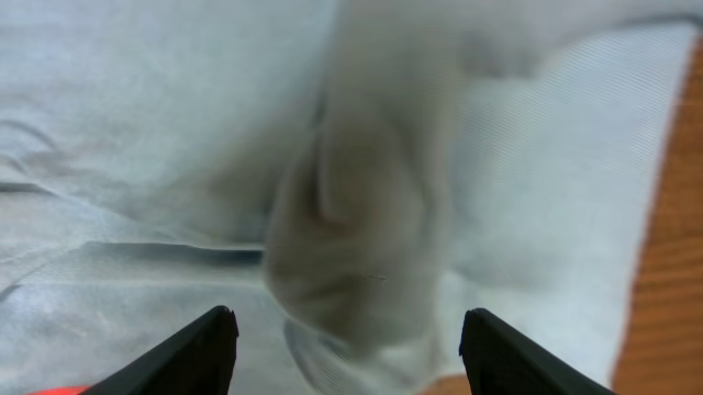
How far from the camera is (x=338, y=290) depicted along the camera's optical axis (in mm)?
144

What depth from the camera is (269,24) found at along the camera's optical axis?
0.12 m

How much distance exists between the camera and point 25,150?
0.12 metres

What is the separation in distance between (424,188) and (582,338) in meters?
0.11

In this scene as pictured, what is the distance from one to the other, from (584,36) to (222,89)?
13.9 centimetres

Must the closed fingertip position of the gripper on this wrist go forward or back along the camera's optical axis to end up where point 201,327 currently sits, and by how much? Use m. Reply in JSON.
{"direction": "back", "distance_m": 0.017}

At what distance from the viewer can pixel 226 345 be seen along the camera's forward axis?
8.9cm

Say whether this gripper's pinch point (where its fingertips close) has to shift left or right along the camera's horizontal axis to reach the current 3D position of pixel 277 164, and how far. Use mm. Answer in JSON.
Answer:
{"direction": "left", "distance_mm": 27}

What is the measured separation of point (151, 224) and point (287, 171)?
0.05 meters

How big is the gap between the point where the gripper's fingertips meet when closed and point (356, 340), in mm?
59

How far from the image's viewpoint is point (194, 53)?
12.1 cm

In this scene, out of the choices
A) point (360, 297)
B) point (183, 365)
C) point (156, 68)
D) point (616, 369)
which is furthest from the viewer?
point (616, 369)

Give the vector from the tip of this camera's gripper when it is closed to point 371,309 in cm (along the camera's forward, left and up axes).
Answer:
(5.2, -1.0, -1.2)

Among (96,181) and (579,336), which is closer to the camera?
(96,181)

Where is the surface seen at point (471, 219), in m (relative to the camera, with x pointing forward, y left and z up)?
(0.148, -0.051, -0.010)

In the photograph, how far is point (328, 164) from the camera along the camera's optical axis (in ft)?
0.44

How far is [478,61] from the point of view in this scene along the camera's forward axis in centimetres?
13.5

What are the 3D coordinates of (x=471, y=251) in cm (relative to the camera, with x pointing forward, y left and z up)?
(15.1, -5.2, -2.4)

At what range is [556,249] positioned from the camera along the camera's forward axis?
0.504 ft

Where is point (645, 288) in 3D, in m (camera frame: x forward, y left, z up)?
(0.161, -0.135, -0.042)

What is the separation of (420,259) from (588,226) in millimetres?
75

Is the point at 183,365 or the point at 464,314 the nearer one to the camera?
the point at 183,365

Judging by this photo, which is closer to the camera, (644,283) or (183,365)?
(183,365)

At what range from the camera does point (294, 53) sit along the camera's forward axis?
128 millimetres

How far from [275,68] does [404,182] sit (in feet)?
0.21

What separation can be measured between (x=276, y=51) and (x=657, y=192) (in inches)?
6.64

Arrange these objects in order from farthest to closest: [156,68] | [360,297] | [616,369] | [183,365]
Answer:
1. [616,369]
2. [360,297]
3. [156,68]
4. [183,365]
